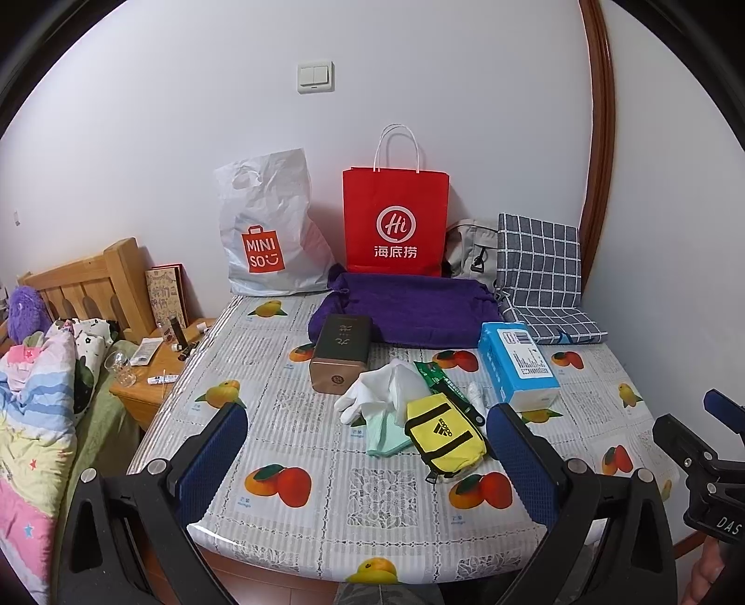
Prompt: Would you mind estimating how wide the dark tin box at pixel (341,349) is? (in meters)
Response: About 0.078 meters

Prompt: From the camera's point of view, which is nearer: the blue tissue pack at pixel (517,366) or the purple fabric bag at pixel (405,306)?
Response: The blue tissue pack

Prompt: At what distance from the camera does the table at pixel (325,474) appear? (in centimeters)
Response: About 30.9 centimeters

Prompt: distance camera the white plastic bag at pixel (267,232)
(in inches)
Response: About 20.5 inches

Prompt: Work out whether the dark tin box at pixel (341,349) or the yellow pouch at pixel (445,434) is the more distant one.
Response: The dark tin box

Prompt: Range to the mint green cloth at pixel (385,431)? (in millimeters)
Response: About 350 millimeters

